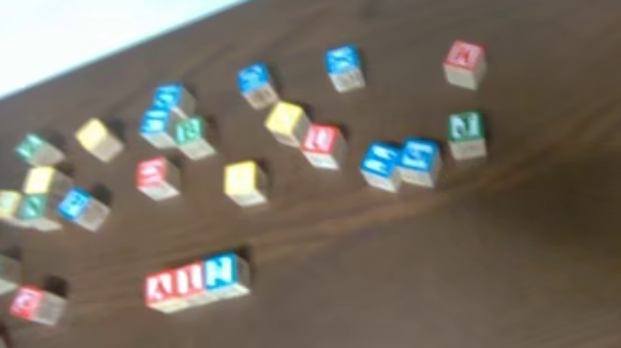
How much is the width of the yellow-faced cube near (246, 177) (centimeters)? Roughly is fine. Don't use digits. Four centimetres
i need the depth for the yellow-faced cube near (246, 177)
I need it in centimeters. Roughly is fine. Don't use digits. Fifty-one centimetres
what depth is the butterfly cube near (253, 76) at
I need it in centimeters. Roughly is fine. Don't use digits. Fifty-six centimetres
